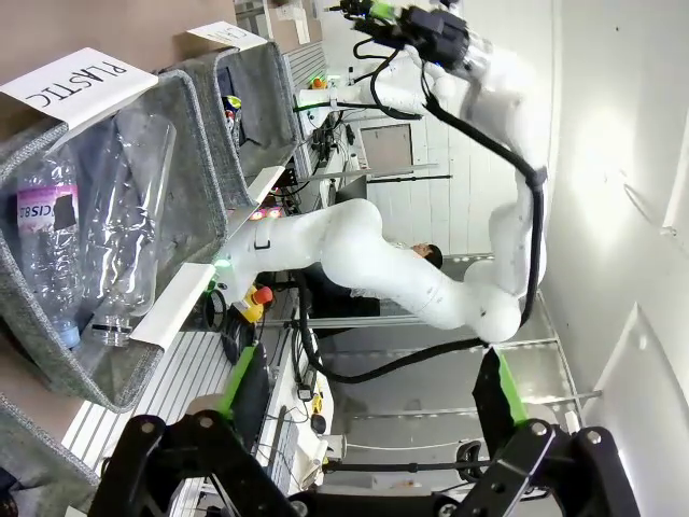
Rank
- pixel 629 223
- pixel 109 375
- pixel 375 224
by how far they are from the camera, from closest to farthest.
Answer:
pixel 109 375 < pixel 375 224 < pixel 629 223

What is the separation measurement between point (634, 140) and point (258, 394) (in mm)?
2300

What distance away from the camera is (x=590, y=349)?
2.24 metres

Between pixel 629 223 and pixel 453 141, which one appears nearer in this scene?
pixel 629 223

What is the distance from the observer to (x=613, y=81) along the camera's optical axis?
5.361 feet

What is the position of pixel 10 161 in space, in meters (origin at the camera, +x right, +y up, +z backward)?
(-0.165, 0.053, -0.142)

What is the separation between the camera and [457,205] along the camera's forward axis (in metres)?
2.77

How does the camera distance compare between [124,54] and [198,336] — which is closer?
[124,54]

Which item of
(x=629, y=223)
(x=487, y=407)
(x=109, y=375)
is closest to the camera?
(x=487, y=407)

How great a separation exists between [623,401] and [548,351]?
853 mm

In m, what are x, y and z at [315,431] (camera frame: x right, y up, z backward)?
(-0.061, -0.494, -1.103)

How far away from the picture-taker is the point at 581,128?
2.06 metres

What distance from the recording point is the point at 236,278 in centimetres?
72.8

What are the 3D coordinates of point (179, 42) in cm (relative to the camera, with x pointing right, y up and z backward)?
(-21.2, 30.2, -43.7)

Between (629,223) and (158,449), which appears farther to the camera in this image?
(629,223)

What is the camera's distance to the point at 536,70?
7.093 ft

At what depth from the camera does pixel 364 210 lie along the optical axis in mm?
701

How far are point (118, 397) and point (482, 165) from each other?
8.979 ft

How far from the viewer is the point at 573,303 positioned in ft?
8.04

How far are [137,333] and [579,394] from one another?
2.95m

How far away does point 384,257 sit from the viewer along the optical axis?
67.6 cm

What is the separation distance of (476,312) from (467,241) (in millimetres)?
2393

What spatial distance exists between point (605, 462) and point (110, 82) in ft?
1.06
